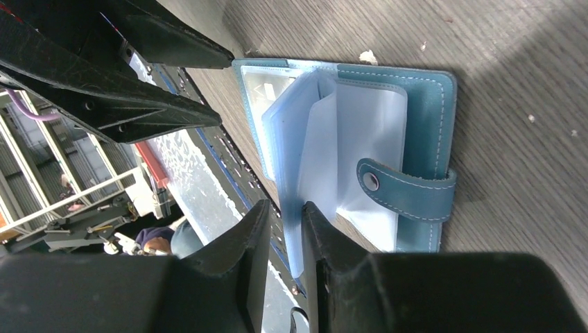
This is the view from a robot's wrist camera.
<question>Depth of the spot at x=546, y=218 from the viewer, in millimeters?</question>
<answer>Maybe 109 mm.</answer>
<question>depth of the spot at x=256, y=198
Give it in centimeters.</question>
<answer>That's 33.5 cm.</answer>
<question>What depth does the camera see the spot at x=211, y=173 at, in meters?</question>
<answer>I'd estimate 0.420 m.</answer>
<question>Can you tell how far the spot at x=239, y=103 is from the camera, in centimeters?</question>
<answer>The camera is 26.1 cm from the spot at x=239, y=103.</answer>
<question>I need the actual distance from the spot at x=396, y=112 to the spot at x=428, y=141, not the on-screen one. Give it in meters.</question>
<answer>roughly 0.019 m</answer>
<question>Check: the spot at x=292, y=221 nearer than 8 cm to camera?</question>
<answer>Nope</answer>
